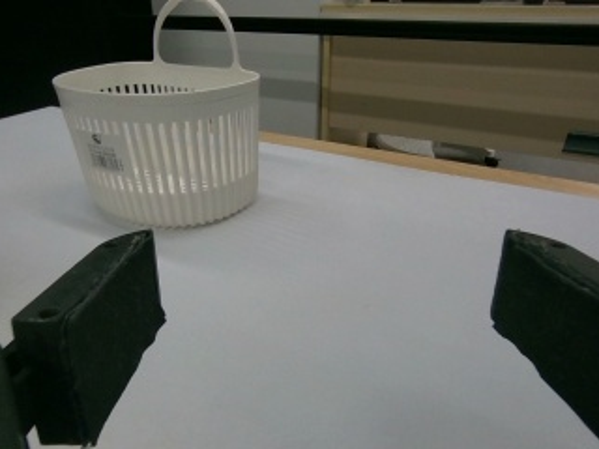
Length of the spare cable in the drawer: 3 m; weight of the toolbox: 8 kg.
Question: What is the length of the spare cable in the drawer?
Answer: The spare cable in the drawer is 3 m long.

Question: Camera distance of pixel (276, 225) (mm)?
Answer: Approximately 310 millimetres.

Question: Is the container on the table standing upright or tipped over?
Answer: It is standing upright.

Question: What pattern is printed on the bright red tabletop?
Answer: The tabletop is white and plain, not red.

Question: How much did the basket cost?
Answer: Can't tell from the photo.

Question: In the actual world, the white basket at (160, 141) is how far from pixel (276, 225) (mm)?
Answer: Approximately 103 millimetres.

